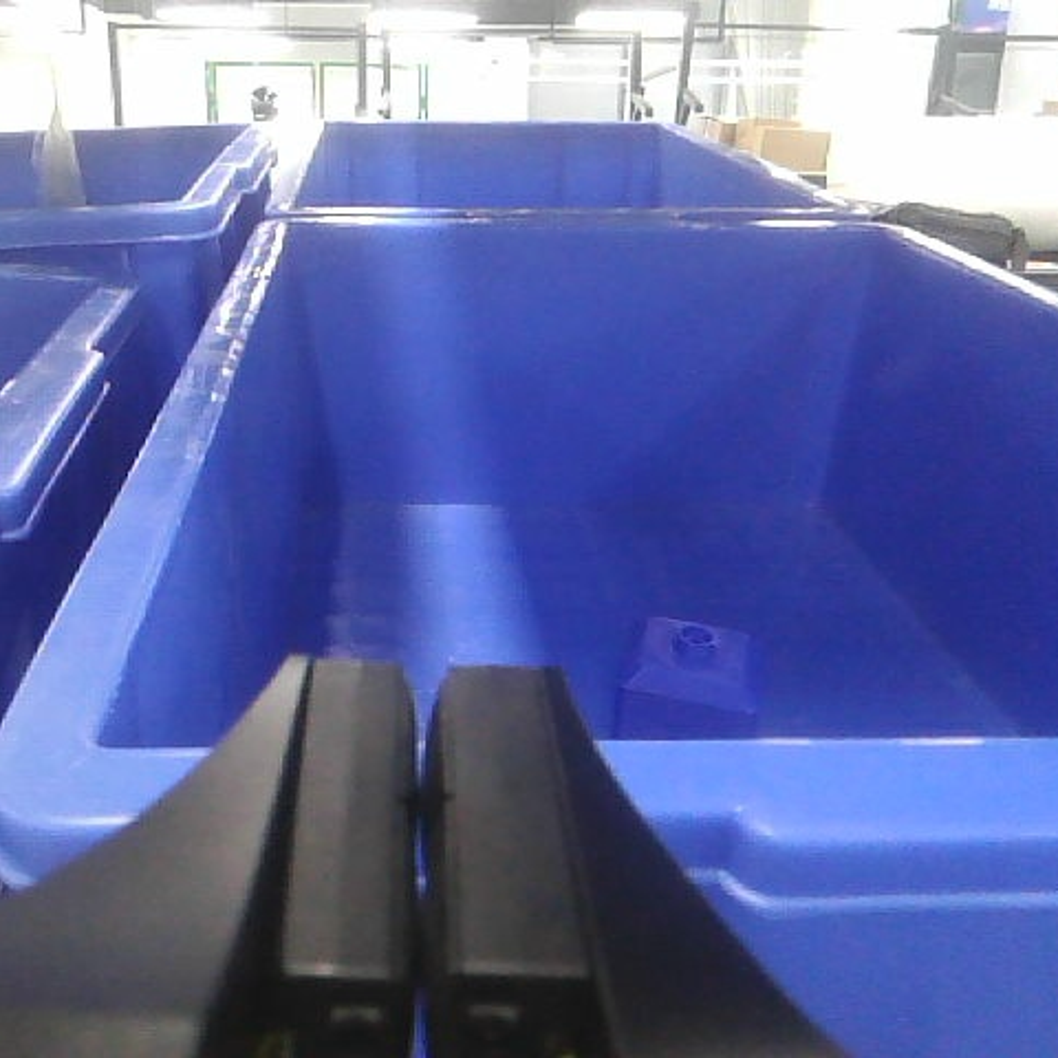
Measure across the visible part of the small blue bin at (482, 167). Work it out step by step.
Actual size ≈ 33.3 cm
Opposite edges: (289, 168), (772, 166)
Apparent size = √((772 - 289)² + (168 - 166)²) = 483 px
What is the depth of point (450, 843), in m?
0.09
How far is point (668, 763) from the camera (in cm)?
17.7
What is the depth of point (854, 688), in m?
0.48
